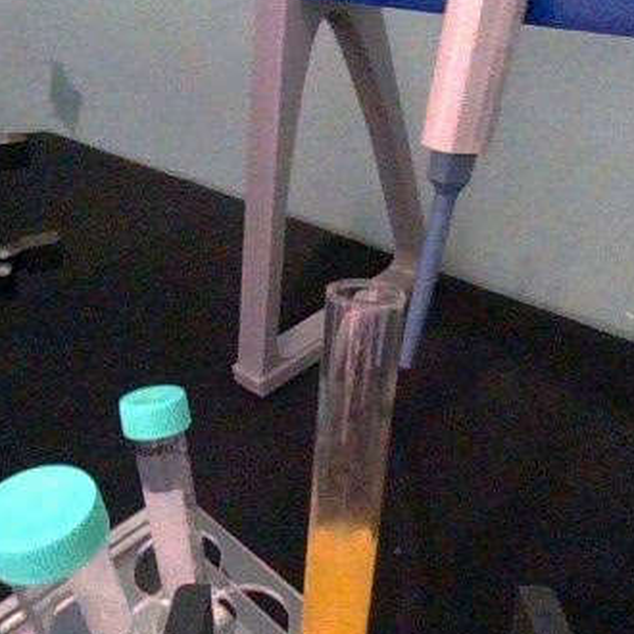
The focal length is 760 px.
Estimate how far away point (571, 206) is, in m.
0.444
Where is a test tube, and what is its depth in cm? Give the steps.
Location: (344, 540)
Edges: (310, 515), (379, 523)
Apparent size = √((379 - 310)² + (523 - 515)²) = 69 px
Actual size ≈ 1.8 cm
Depth = focal length · actual size / apparent size = 760 · 1.8 / 69 = 19.8 cm
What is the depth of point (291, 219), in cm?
61.8
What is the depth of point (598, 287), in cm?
45.8
